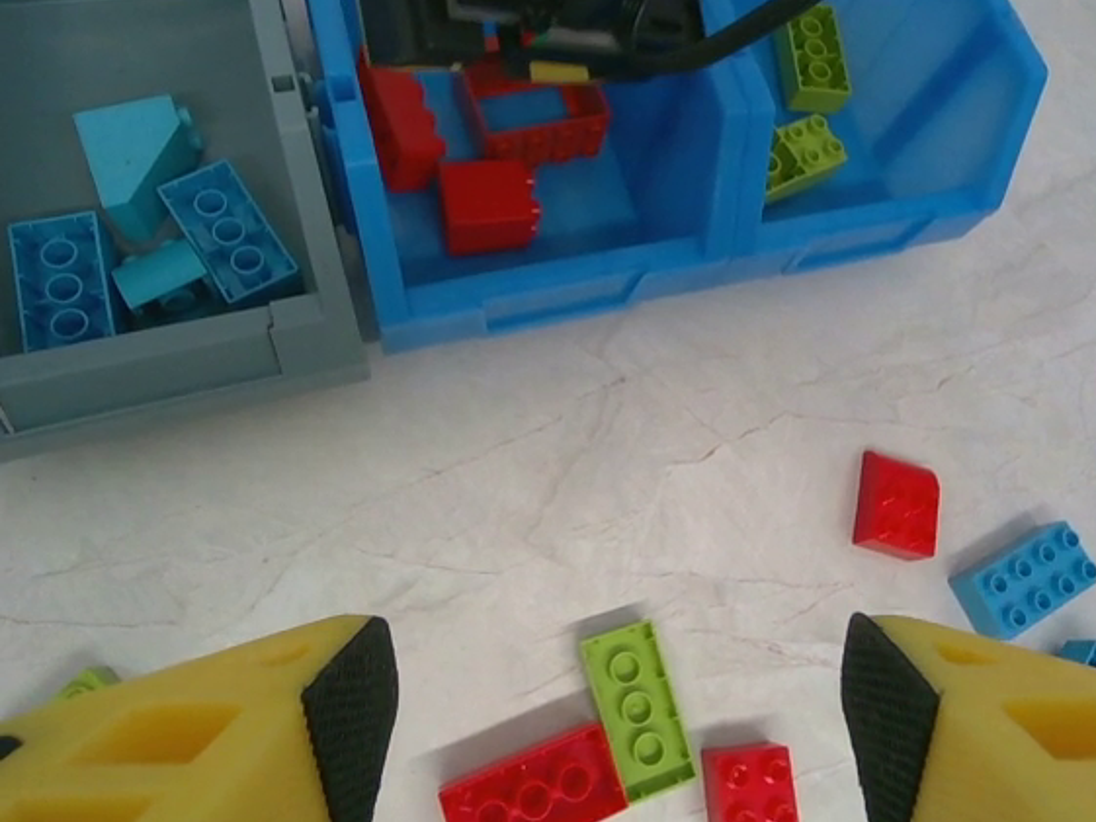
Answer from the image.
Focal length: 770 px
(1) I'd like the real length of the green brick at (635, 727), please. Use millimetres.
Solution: About 64 millimetres
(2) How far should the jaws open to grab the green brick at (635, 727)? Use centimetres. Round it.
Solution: About 3 centimetres
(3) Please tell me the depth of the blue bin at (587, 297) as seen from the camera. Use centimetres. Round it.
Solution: About 33 centimetres
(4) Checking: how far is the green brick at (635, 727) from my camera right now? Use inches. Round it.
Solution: About 12 inches
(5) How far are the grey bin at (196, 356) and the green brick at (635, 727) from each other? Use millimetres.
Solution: About 219 millimetres
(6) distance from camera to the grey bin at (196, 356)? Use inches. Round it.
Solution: About 11 inches
